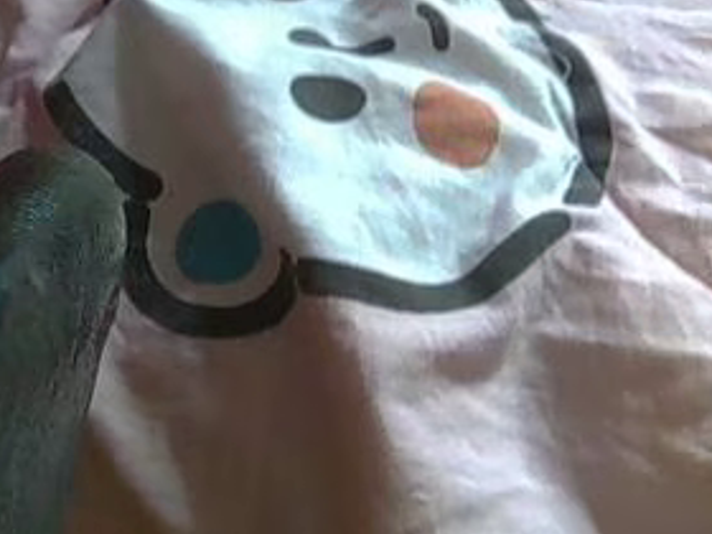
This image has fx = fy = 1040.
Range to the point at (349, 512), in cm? approx. 25.8 centimetres
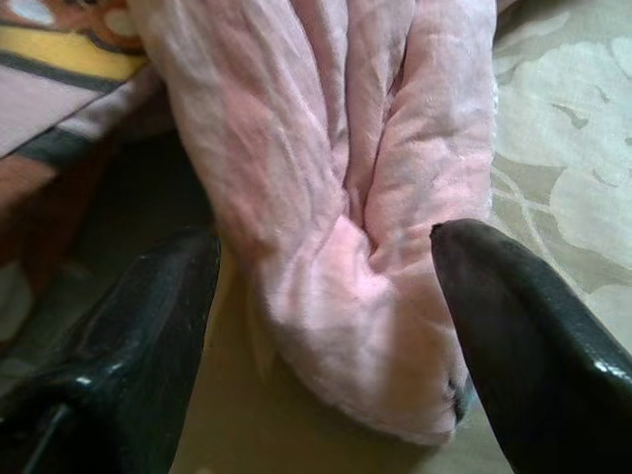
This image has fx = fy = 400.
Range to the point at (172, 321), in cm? approx. 6.6 centimetres
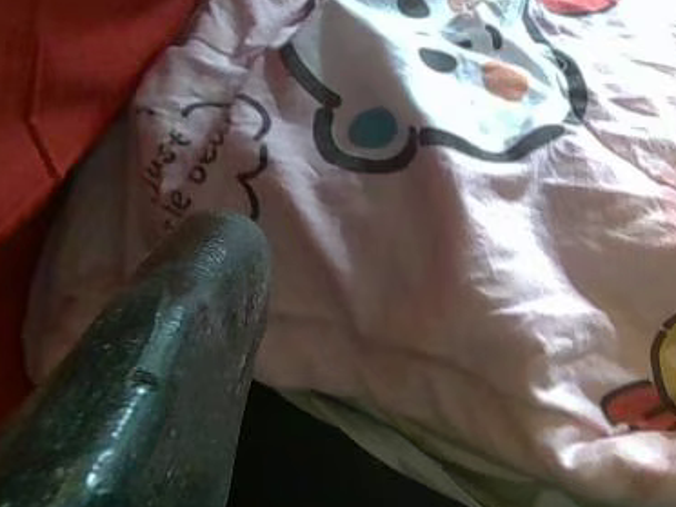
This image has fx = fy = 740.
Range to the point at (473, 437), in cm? approx. 34.5 centimetres
